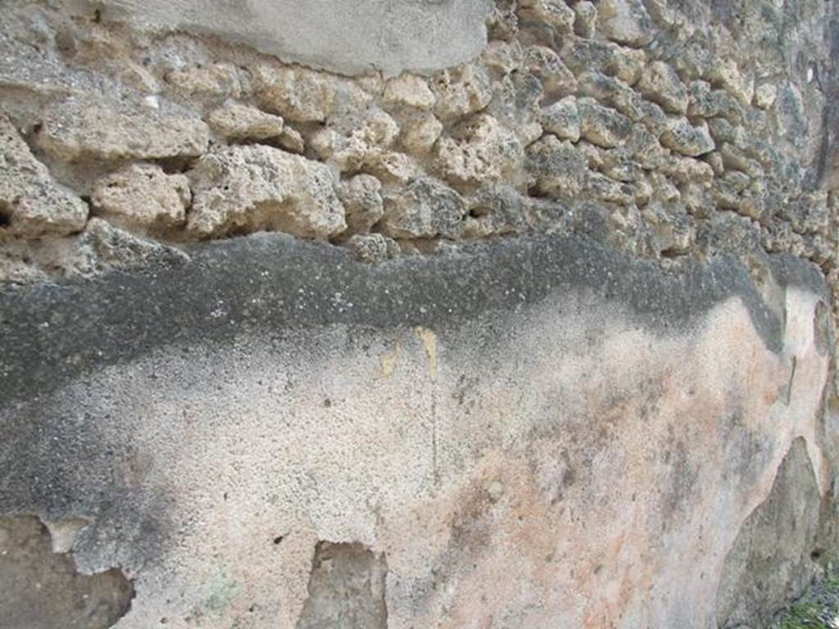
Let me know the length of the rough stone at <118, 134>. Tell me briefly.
0.25 m or so.
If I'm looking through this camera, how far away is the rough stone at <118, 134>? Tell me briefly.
Depth: 1.95 m.
